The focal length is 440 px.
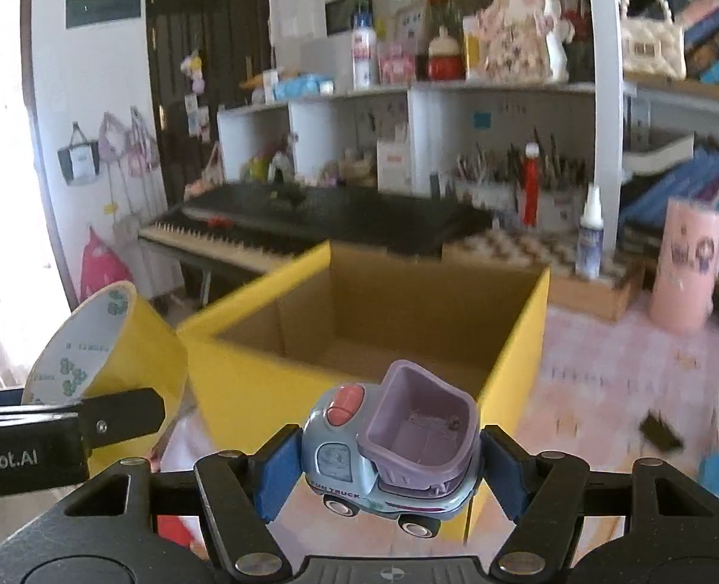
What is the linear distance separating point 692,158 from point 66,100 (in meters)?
2.569

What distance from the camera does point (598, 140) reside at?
562 mm

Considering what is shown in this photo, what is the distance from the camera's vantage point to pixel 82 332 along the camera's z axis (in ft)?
0.677

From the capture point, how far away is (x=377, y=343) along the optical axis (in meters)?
0.501

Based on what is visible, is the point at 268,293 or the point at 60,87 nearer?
the point at 268,293

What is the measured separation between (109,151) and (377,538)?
2.456 meters

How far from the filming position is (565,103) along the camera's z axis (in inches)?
32.68

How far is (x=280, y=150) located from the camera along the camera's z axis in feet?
4.442

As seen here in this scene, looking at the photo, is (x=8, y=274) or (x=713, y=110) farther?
(x=8, y=274)

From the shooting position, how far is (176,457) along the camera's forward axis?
413 mm

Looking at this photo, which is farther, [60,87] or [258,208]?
[60,87]

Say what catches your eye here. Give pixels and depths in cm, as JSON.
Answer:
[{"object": "table", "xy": [604, 349], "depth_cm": 44.9}, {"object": "yellow cardboard box", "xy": [263, 385], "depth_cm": 29.9}, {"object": "toy truck", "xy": [394, 456], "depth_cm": 10.9}, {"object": "black binder clip", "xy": [661, 429], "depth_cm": 30.0}]

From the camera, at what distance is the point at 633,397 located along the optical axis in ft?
1.202

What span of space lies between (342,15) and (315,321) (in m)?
1.072

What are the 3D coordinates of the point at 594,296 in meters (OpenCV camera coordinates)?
(0.293, 0.002, 0.508)

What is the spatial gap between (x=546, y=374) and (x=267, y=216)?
0.706 meters

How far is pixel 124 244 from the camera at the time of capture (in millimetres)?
2264

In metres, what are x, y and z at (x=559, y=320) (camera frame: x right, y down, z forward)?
(0.248, 0.033, 0.516)
